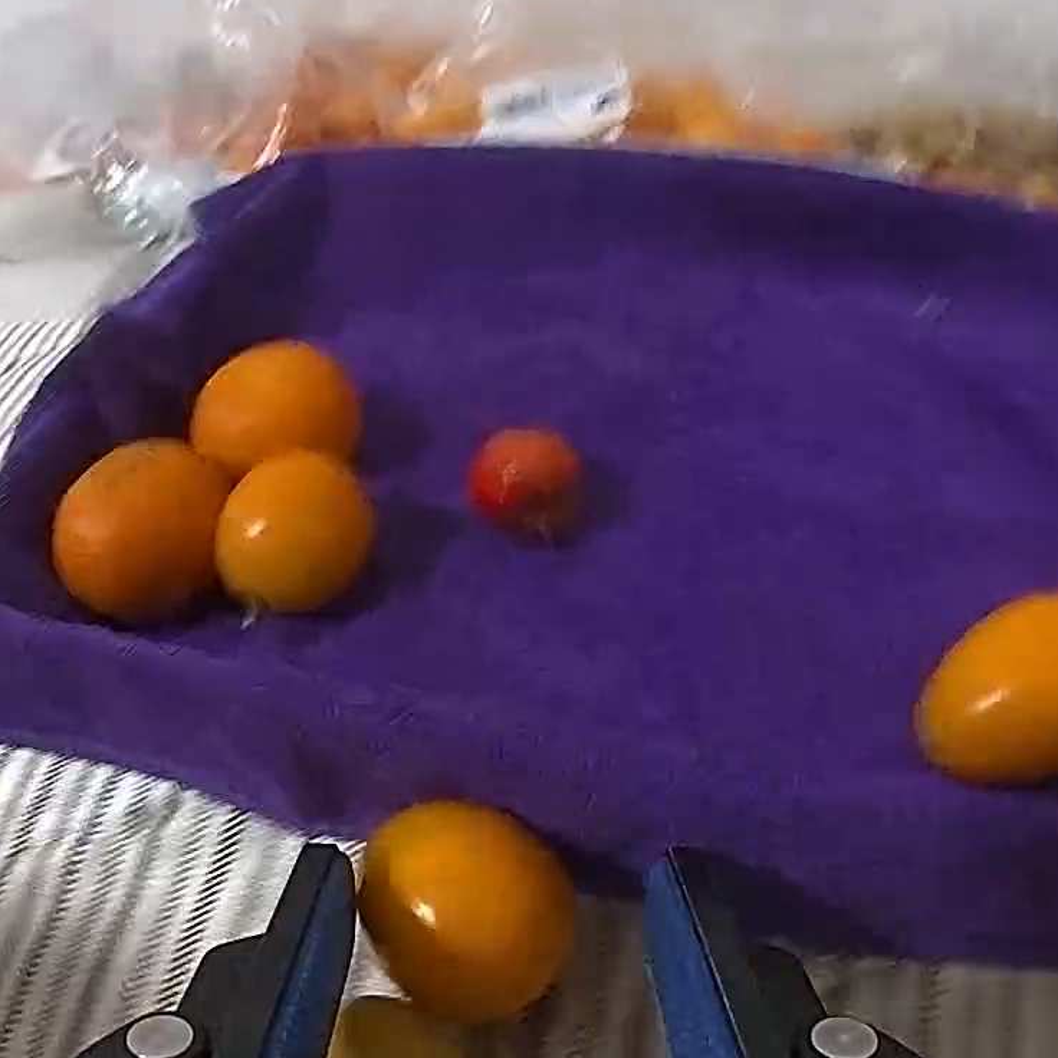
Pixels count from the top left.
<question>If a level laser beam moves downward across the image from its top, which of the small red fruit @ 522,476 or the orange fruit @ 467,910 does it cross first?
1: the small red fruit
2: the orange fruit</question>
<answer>1</answer>
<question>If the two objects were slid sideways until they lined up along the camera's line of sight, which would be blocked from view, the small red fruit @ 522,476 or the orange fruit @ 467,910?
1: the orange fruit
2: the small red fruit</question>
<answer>2</answer>
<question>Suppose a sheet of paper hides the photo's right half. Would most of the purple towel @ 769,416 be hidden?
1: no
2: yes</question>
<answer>2</answer>
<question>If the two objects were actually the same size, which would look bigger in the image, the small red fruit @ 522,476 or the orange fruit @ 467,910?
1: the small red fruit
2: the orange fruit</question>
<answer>2</answer>
